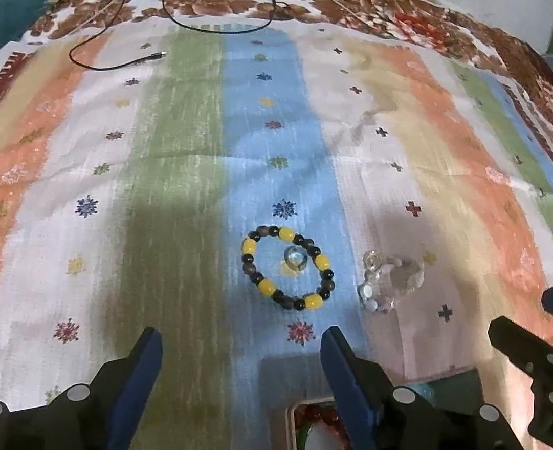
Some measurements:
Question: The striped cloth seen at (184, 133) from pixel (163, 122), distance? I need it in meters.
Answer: 0.036 m

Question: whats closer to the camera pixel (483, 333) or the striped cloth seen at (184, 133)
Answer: pixel (483, 333)

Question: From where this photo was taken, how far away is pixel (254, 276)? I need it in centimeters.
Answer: 25.2 cm

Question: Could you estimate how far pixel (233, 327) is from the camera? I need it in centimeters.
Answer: 22.6 cm

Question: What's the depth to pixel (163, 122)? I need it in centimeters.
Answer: 34.1 cm

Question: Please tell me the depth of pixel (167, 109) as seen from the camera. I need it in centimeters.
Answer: 35.5 cm

